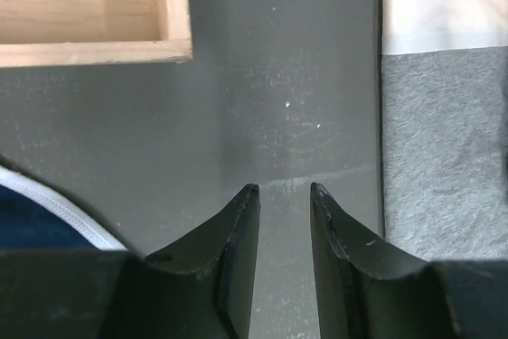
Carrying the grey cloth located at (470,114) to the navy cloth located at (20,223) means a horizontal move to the left in the frame.
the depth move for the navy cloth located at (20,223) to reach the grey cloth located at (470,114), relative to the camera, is farther
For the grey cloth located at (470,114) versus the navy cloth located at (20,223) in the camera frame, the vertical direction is up.
